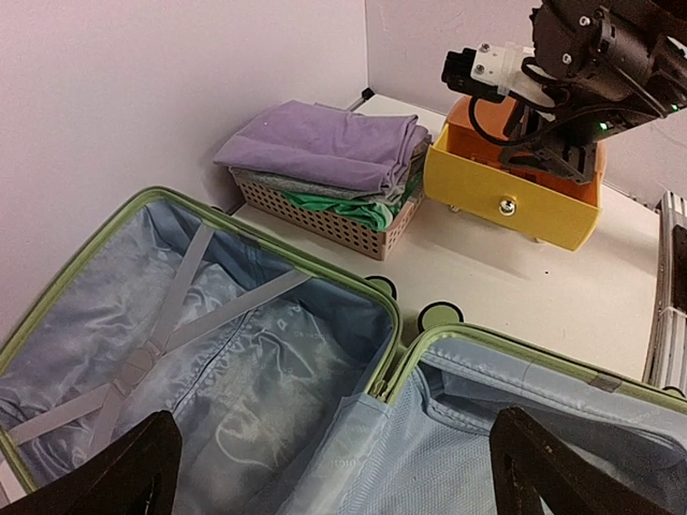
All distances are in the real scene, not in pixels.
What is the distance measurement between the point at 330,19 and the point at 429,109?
0.311 m

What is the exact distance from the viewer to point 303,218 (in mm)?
556

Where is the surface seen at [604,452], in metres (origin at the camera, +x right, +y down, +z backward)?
(0.312, 0.229, -0.293)

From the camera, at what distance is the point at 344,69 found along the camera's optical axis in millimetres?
742

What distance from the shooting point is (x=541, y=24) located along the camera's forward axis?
160 millimetres

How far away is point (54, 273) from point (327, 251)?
1.333 ft

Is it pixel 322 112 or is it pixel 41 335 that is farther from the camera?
pixel 322 112

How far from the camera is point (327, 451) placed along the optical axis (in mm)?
278

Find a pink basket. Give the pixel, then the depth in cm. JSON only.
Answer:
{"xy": [325, 229], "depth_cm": 54.3}

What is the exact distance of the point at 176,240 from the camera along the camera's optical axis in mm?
527

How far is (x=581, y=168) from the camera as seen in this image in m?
0.245

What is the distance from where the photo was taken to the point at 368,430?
0.929 ft

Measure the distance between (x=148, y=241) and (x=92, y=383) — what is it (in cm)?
23.4

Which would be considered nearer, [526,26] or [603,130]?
[603,130]

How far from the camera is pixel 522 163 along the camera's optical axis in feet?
0.978

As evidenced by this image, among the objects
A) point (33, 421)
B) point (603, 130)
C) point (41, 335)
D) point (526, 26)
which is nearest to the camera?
point (603, 130)

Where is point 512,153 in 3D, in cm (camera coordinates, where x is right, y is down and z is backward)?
(16.0, -8.7, -29.0)

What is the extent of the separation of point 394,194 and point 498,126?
16.4 centimetres
